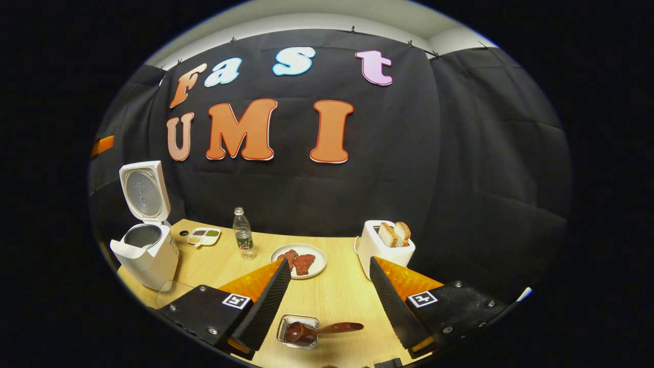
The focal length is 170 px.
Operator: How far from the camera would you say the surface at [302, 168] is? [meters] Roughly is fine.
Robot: 0.69
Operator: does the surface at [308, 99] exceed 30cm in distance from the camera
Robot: yes
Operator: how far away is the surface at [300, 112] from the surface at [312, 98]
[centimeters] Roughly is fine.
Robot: 9
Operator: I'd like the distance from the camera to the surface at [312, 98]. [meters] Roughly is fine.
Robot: 0.60
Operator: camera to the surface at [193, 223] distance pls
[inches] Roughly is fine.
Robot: 27
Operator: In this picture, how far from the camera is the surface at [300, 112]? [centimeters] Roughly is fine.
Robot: 62
